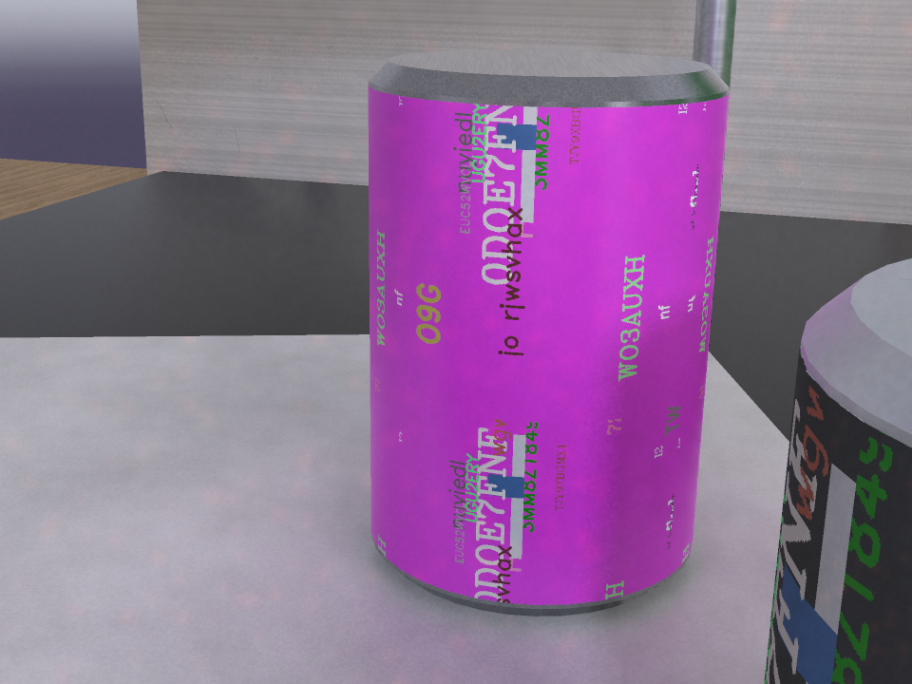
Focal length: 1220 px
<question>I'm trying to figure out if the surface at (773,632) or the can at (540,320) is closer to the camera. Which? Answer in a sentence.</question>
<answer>Measured from the camera, the closer of the surface at (773,632) and the can at (540,320) is the surface at (773,632).</answer>
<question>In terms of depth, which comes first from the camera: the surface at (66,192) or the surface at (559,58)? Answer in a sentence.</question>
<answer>Comparing how far the surface at (66,192) and the surface at (559,58) are from the camera, the nearer is the surface at (559,58).</answer>
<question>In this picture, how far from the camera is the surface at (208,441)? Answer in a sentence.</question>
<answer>The depth of the surface at (208,441) is 341 mm.</answer>
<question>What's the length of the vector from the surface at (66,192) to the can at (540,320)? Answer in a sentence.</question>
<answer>The straight-line distance between the surface at (66,192) and the can at (540,320) is 4414 mm.</answer>
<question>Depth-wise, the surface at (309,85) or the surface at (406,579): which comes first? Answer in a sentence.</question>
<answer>Of the surface at (309,85) and the surface at (406,579), nearest the camera position is the surface at (406,579).</answer>
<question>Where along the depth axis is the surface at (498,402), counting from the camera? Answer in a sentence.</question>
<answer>In camera coordinates, the surface at (498,402) has a depth of 235 mm.</answer>
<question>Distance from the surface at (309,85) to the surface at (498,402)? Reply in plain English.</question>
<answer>Straight-line distance, the surface at (498,402) to the surface at (309,85): 569 mm.</answer>
